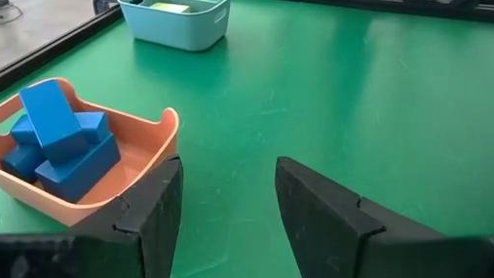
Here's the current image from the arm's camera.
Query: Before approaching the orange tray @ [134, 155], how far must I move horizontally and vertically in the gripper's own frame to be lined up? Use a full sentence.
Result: The in-plane displacement from the gripper axis to the orange tray @ [134, 155] amounts to 7.0 cm to the left and 7.6 cm down.
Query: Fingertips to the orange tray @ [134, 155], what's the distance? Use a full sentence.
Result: The separation between the fingertips and the orange tray @ [134, 155] measures 18.8 cm.
